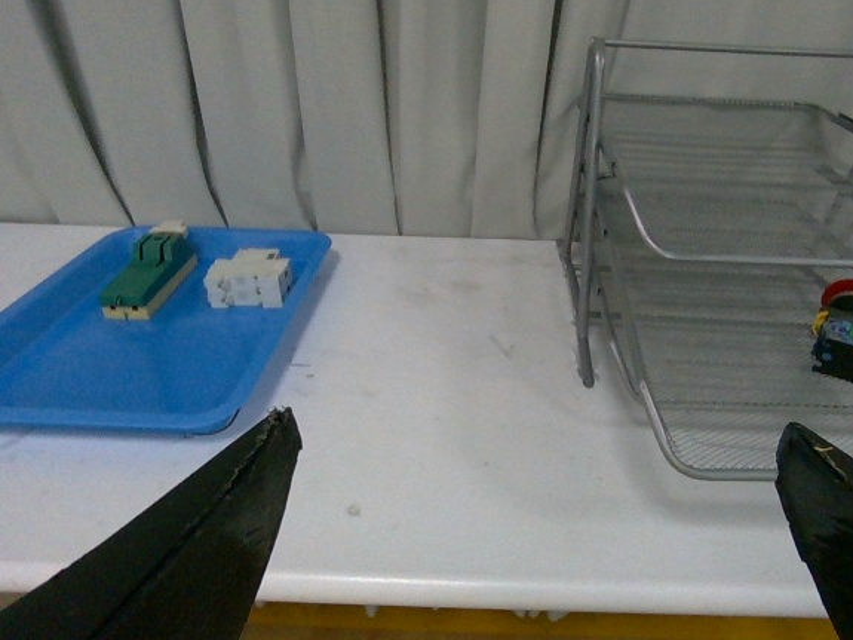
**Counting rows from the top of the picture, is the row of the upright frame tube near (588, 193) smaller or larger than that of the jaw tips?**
smaller

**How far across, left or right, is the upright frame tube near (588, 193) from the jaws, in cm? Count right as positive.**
9.0

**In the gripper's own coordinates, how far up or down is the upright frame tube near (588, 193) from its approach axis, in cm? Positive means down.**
11.1

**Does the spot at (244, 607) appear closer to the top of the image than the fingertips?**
no

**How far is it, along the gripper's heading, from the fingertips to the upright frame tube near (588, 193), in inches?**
15.9

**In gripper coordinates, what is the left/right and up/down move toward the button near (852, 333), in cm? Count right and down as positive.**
(24.1, 14.8)

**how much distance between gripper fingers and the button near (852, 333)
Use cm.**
37.4

